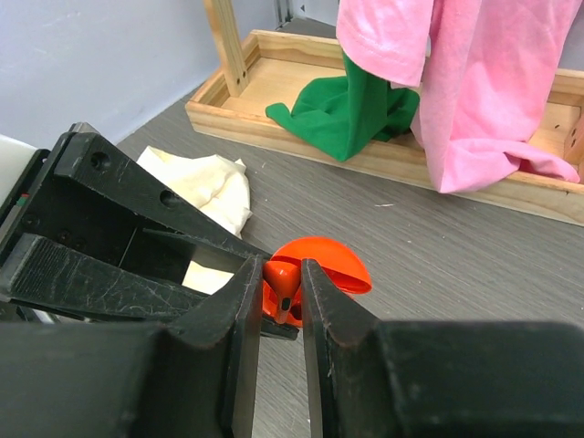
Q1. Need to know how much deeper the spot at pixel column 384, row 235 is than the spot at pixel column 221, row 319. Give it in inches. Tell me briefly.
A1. Looks like 14.3 inches.

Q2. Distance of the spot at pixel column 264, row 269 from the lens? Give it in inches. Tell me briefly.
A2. Roughly 5.8 inches.

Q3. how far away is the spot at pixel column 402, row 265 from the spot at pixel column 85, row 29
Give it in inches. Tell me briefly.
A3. Straight line: 22.8 inches.

